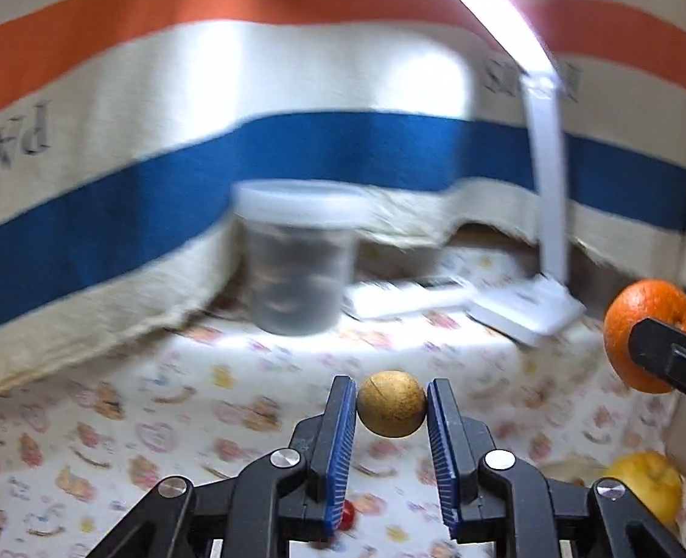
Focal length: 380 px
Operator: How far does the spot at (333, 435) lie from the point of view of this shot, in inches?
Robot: 3.5 inches
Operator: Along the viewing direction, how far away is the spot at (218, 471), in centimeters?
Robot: 27.9 centimeters
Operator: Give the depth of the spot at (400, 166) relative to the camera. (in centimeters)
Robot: 28.6 centimeters
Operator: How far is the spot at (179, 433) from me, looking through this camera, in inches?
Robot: 10.5 inches
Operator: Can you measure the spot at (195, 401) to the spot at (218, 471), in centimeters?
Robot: 7.4 centimeters
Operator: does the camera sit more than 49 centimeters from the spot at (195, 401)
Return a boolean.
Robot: false
